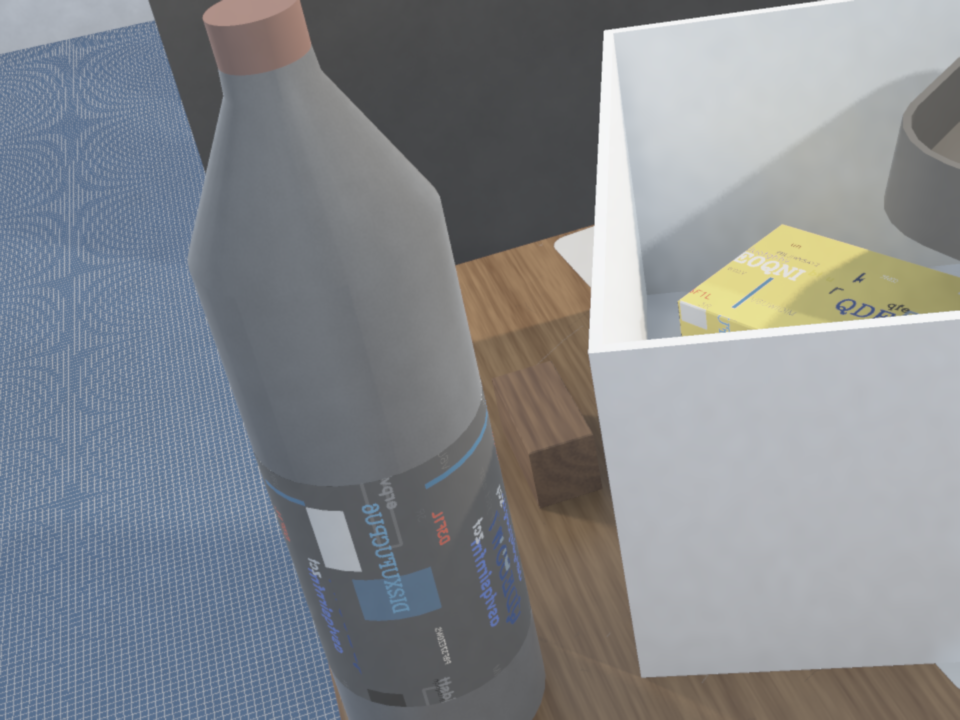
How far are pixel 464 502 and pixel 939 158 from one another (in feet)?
0.799

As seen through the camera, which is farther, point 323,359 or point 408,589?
point 408,589

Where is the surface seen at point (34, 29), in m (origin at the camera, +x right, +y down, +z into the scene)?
(-1.278, -0.948, 3.819)

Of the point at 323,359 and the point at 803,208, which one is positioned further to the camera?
the point at 803,208

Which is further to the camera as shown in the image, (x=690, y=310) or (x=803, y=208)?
(x=803, y=208)

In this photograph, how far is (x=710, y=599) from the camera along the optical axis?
0.536 m

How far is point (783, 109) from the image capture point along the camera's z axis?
72.6 cm

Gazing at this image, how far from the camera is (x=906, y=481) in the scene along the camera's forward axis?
0.492 metres

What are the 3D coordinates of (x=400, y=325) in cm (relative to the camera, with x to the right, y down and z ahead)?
(-2.6, -1.1, 43.3)

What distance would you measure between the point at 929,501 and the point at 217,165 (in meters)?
0.285

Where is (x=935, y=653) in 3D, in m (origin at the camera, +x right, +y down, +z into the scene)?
(0.185, 0.119, 0.542)

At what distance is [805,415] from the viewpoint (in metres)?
0.479

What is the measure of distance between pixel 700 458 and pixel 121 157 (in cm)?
277.2

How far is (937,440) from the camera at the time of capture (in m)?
0.480

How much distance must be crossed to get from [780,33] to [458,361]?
13.31 inches

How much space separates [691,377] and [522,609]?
128 millimetres

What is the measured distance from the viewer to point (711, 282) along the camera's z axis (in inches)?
26.93

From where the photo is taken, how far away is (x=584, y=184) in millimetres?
1190

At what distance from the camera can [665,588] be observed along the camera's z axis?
53.5 cm

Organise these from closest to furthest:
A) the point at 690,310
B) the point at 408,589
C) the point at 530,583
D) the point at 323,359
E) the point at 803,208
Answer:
the point at 323,359 → the point at 408,589 → the point at 530,583 → the point at 690,310 → the point at 803,208

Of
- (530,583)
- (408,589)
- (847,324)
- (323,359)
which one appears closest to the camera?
(323,359)

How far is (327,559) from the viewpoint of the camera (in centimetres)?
48.5

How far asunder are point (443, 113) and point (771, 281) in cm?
50.8
